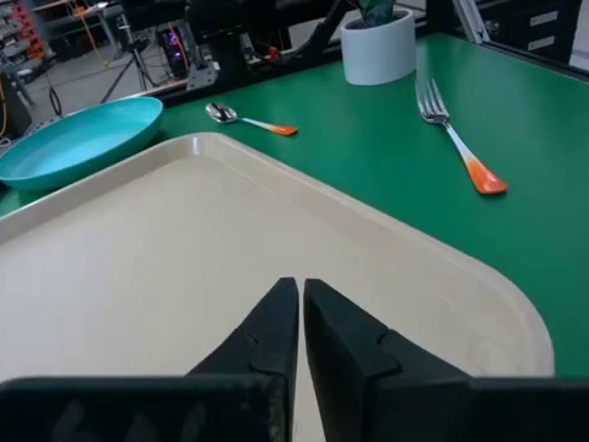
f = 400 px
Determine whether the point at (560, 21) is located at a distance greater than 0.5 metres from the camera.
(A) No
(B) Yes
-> (B) Yes
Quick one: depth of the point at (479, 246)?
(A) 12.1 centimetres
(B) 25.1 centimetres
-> (B) 25.1 centimetres
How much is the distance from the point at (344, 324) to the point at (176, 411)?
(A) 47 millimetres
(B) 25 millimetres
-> (A) 47 millimetres
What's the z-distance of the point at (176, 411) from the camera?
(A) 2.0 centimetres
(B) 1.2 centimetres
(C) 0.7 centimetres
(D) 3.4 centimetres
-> (D) 3.4 centimetres
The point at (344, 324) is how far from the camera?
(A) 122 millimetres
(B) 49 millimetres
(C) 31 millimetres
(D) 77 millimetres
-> (D) 77 millimetres
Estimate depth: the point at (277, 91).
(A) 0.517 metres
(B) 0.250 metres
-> (A) 0.517 metres
